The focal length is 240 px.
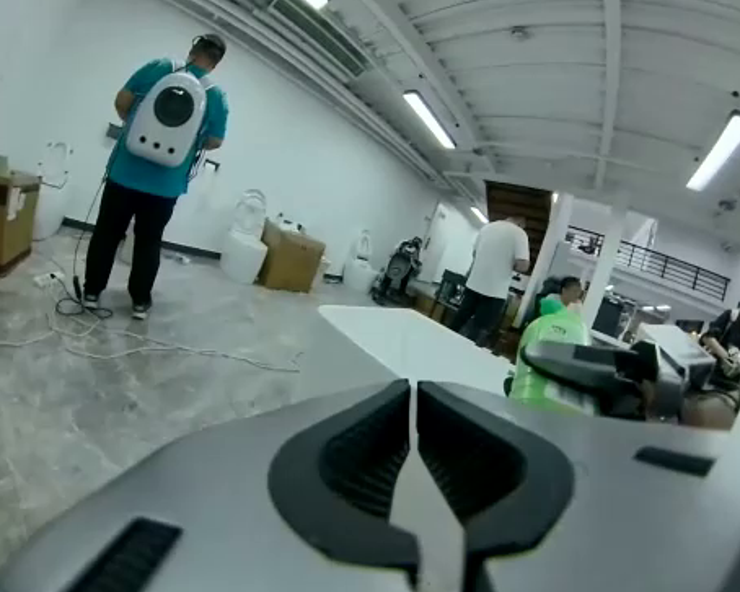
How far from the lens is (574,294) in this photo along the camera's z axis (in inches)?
83.28

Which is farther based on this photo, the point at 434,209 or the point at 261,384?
the point at 434,209

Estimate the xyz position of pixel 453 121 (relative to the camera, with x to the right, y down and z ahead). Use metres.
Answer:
(1.162, -2.522, 2.875)

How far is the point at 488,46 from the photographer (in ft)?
4.49

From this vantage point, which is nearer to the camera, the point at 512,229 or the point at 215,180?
the point at 512,229

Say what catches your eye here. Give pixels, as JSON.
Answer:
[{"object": "white ribbed ceiling", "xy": [541, 25]}]

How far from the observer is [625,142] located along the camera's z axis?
1.51m

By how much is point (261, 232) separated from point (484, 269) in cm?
258.8

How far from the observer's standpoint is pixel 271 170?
9.559 feet

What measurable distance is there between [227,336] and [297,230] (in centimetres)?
211.1

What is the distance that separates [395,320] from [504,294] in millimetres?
1178

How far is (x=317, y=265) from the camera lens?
3.05 meters

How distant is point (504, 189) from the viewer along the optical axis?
3.94 meters

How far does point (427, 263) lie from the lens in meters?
5.83

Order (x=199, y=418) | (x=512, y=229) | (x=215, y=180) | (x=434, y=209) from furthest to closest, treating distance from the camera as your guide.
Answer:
(x=434, y=209) → (x=215, y=180) → (x=512, y=229) → (x=199, y=418)

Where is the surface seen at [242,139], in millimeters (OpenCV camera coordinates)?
(-1620, -1822, 2513)

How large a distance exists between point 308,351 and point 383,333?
1.451 feet

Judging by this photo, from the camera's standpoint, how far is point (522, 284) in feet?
12.58
